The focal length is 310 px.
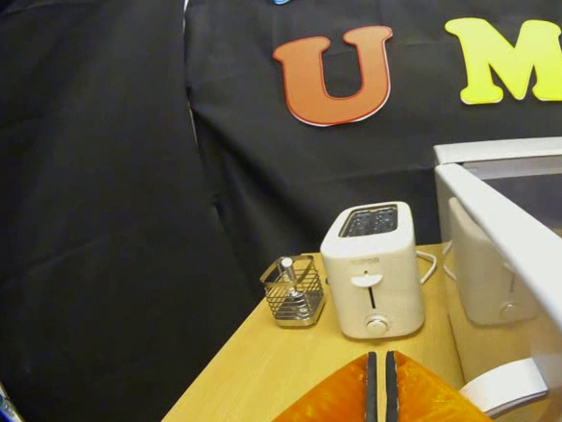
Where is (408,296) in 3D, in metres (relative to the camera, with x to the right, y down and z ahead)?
(0.150, 0.120, 0.335)

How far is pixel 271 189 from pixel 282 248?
7.18 inches

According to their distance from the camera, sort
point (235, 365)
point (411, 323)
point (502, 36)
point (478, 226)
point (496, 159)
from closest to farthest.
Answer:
1. point (478, 226)
2. point (496, 159)
3. point (411, 323)
4. point (235, 365)
5. point (502, 36)

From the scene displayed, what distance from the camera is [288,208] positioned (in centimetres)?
79.5

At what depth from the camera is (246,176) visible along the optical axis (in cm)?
80.8

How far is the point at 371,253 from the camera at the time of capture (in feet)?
1.076

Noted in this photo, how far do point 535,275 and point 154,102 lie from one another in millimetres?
816

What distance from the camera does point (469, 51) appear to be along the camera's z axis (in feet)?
1.843

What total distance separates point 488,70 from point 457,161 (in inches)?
19.50

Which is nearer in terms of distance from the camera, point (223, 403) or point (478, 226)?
point (478, 226)

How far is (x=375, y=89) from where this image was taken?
0.666 m

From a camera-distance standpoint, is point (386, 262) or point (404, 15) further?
point (404, 15)

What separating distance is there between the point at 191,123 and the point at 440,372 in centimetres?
80.3

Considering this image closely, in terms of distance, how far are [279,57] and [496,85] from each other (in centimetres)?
55.8

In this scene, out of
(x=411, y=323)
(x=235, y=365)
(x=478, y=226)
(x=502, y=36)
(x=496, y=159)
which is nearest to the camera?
(x=478, y=226)

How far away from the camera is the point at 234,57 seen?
2.424ft

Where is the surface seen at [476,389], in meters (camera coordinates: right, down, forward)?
(0.073, 0.086, 0.087)

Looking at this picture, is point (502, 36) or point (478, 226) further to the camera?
point (502, 36)

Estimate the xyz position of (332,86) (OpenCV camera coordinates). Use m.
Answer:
(0.106, -0.349, 0.695)

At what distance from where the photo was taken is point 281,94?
0.729 m

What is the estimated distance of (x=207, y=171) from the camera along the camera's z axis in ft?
2.652

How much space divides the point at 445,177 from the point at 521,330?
199 mm

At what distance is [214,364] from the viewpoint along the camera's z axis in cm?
39.7
